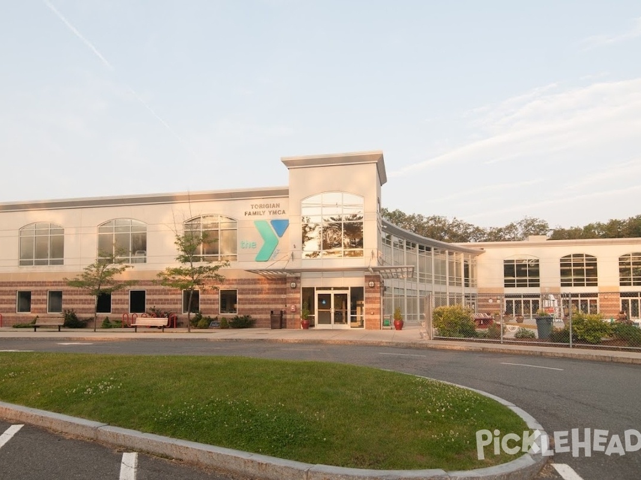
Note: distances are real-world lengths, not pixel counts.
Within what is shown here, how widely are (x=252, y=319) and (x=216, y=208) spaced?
23.4ft

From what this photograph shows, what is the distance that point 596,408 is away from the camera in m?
9.16

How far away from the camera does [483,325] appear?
105ft

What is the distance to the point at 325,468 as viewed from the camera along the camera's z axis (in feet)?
19.0

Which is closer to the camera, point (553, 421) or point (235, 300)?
point (553, 421)

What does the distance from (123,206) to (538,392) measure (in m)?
31.2

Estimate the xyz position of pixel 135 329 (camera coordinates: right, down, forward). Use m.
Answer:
(-9.99, 4.85, 31.40)

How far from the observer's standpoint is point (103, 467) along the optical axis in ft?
21.1

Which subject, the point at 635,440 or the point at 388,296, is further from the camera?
the point at 388,296

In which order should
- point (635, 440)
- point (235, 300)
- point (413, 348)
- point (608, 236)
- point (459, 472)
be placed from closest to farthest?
point (459, 472) → point (635, 440) → point (413, 348) → point (235, 300) → point (608, 236)

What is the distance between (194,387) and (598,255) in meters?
49.4

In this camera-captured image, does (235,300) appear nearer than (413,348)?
No

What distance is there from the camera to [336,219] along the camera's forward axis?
32302 mm

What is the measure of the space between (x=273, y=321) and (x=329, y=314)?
317cm

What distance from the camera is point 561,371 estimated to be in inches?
547

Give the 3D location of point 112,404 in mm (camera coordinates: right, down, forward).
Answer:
(-2966, 2354, 8302)

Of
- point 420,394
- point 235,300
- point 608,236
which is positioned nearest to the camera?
point 420,394

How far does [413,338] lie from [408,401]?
16.5m

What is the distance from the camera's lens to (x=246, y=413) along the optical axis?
24.2 feet

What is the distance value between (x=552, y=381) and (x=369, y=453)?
740 centimetres

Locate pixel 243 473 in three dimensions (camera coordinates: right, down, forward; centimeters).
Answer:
(-81, 246, 611)

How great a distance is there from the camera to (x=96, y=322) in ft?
112

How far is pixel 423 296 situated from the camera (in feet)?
145
